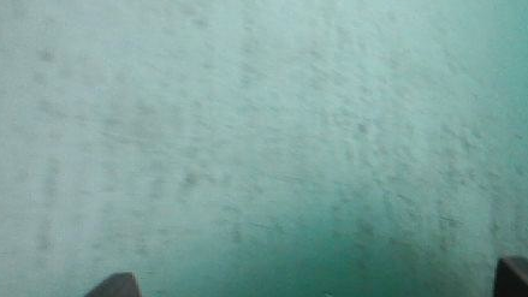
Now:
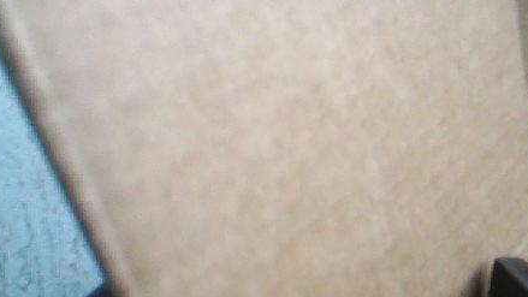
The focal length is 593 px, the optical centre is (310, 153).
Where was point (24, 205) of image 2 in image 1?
[382, 76]
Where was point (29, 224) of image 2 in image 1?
[384, 95]
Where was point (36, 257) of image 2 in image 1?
[388, 128]
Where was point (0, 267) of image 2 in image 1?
[366, 126]
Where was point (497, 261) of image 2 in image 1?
on the gripper
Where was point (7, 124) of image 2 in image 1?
out of view
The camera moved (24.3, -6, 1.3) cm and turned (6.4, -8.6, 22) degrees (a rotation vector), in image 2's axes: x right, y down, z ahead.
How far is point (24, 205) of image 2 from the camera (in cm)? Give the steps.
Match in image 1: (382, 76)
Lens distortion: small
Corrected for the turn = (382, 76) rotated by (-6.4, 8.6, -22) degrees = (449, 101)
Shift in x = 449 - 24 = 425 px
Pixels from centre = 449 - 310 = 139 px
Depth = (focal length · move right - pixels from centre · move ahead) / shift = (593 · 24.3 - 139 · 1.3) / 425 = (14409.9 - 180.7) / 425 = 14229.2 / 425 = 33.5 cm
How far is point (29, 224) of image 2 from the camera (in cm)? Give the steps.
Match in image 1: (384, 95)
Lens distortion: small
Corrected for the turn = (384, 95) rotated by (-6.4, 8.6, -22) degrees = (458, 118)
Shift in x = 458 - 29 = 429 px
Pixels from centre = 458 - 310 = 148 px
Depth = (focal length · move right - pixels from centre · move ahead) / shift = (593 · 24.3 - 148 · 1.3) / 429 = (14409.9 - 192.4) / 429 = 14217.5 / 429 = 33.1 cm
